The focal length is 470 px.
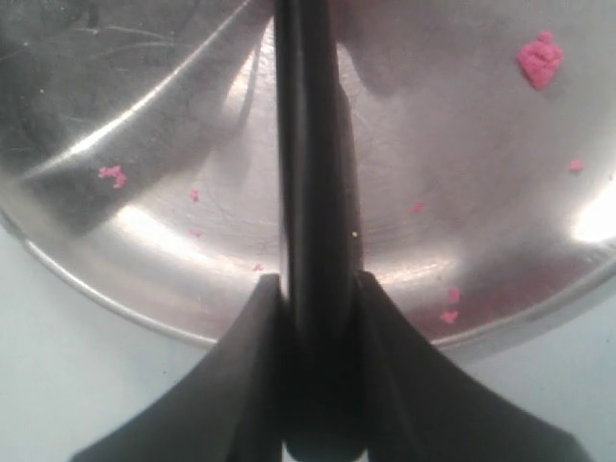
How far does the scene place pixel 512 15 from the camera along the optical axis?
0.483ft

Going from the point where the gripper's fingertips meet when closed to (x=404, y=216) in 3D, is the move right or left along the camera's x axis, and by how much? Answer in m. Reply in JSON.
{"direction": "right", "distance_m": 0.028}

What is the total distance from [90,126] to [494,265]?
134 mm

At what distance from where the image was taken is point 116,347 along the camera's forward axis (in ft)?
0.505

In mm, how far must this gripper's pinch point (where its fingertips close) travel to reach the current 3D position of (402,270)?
37

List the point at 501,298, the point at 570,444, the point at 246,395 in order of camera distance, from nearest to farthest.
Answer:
the point at 570,444, the point at 246,395, the point at 501,298

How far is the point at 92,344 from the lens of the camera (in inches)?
6.10

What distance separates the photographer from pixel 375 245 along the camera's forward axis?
0.143 metres

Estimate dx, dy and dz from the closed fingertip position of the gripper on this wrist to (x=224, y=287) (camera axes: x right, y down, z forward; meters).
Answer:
(-0.026, -0.009, 0.024)

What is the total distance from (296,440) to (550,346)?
84 mm

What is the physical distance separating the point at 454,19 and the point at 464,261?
2.94 inches

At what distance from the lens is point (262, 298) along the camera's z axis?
0.371ft

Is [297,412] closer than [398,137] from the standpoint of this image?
Yes

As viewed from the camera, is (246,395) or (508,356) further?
(508,356)

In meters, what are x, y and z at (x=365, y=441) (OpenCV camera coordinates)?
(0.012, 0.049, 0.099)

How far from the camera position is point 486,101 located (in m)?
0.146

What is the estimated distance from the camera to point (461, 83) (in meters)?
0.147

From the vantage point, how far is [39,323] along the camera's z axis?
158 millimetres

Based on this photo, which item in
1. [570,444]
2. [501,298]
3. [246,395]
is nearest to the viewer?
[570,444]

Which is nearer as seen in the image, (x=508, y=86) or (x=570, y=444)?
(x=570, y=444)

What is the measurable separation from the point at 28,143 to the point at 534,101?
6.31 inches

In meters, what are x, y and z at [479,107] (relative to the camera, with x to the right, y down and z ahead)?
(0.053, -0.030, 0.146)

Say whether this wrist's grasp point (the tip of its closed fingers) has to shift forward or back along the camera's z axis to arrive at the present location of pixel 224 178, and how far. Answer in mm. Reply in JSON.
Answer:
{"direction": "forward", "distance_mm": 32}

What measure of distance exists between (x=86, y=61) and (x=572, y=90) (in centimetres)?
15.6

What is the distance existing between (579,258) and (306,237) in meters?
0.081

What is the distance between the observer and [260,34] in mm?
156

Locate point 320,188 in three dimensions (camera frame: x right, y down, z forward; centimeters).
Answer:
(0.3, -0.4, 11.1)
